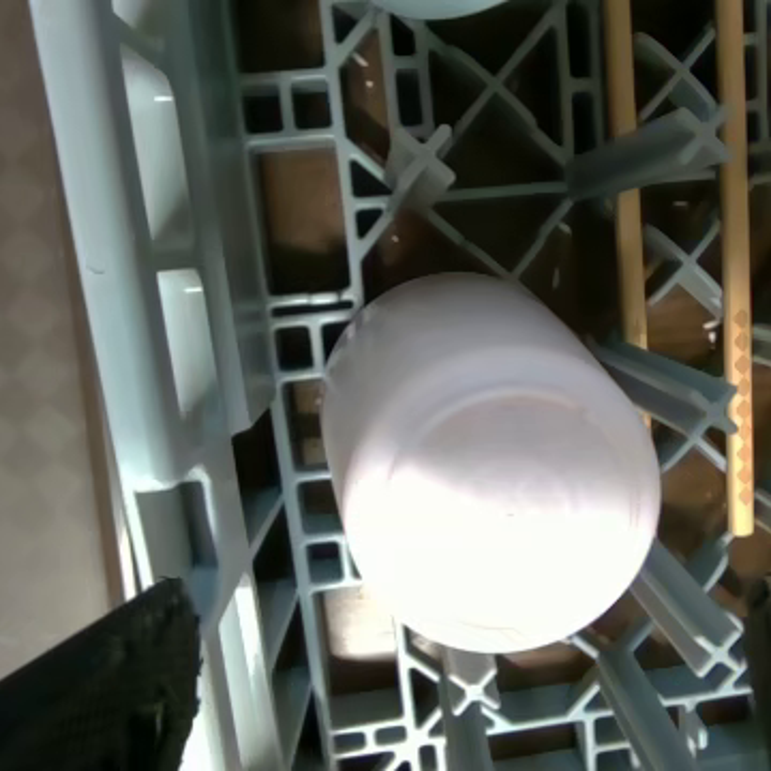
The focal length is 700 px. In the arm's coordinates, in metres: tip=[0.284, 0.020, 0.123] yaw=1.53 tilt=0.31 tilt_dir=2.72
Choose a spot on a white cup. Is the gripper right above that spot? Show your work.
White cup: at (489, 448)
Going straight down, the gripper lands at: (438, 565)
Offset right in the image ≈ 0.008 m
Offset up in the image ≈ 0.020 m
Image right, in the arm's axes = (cos(yaw), sin(yaw)) = (cos(1.53), sin(1.53)) = (0.041, 0.999)
Image up, in the arm's axes = (-sin(yaw), cos(yaw)) = (-0.999, 0.041)
Move = offset right × image right + offset up × image up = 0.008 × (0.041, 0.999) + 0.020 × (-0.999, 0.041) = (-0.020, 0.009) m
Target = tip + move = (0.284, 0.020) + (-0.020, 0.009) = (0.264, 0.029) m
Distance to move = √((-0.020)² + 0.009²) = 0.022 m
Lined up (within 0.02 m)? 0.022 ≥ 0.02, so no
